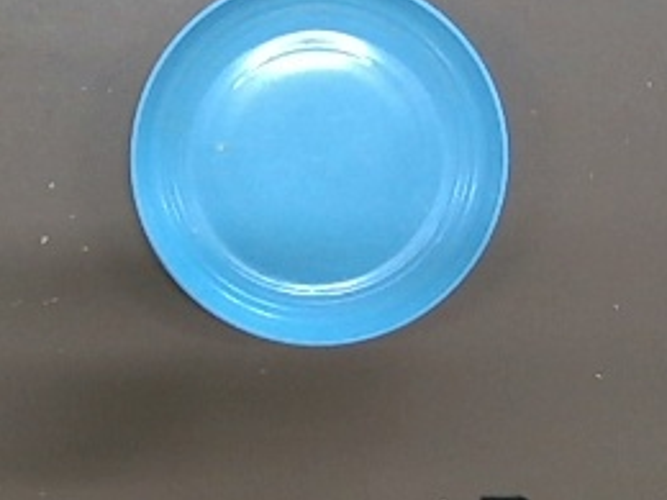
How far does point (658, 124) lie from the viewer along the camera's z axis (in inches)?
22.31

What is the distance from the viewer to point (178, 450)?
22.36 inches

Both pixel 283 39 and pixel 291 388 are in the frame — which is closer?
pixel 283 39

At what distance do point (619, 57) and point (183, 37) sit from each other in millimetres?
242

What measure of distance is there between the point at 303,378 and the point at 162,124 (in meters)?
0.164

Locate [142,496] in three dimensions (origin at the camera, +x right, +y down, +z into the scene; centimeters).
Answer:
(-10.9, 13.8, 57.0)

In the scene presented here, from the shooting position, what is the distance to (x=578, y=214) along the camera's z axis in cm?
57.1

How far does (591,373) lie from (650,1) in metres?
0.212

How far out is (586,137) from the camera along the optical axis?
564 mm

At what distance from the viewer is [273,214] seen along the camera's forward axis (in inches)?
21.38

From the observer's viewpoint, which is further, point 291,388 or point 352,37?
point 291,388

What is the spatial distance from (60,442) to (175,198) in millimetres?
154

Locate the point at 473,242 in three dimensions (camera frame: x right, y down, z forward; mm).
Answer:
(74, -5, 541)

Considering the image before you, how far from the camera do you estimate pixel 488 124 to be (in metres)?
0.533

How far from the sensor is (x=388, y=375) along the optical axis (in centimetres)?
57.5

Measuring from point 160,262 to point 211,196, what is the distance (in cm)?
4.8

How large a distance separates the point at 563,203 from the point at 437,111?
92mm

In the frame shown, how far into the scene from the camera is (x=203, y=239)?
53.9cm

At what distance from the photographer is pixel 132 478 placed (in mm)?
568

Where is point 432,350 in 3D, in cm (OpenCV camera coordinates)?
(5.4, 5.5, 57.6)
